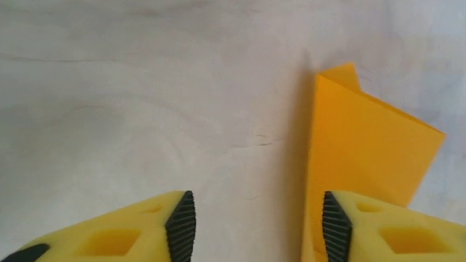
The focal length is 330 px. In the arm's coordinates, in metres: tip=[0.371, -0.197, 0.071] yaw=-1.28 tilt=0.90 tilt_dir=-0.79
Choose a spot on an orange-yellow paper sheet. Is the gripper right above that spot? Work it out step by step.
Orange-yellow paper sheet: pixel (372, 150)
Going straight down, the gripper lands at: (158, 167)
Offset right in the picture ≈ 0.093 m
Offset up in the picture ≈ -0.006 m, ignoring height (the point only appears above the landing spot because of the viewpoint)
Picture right, in the arm's axes = (cos(yaw), sin(yaw)) = (cos(-1.28), sin(-1.28)) = (0.287, -0.958)
Picture up, in the arm's axes = (-sin(yaw), cos(yaw)) = (0.958, 0.287)
Move = offset right × picture right + offset up × picture up = 0.093 × (0.287, -0.958) + (-0.006) × (0.958, 0.287) = (0.021, -0.091) m
New position = tip + move = (0.371, -0.197) + (0.021, -0.091) = (0.392, -0.288) m
Distance to move = √(0.021² + (-0.091)²) = 0.093 m
Lined up (within 0.02 m)? 0.093 ≥ 0.02, so no
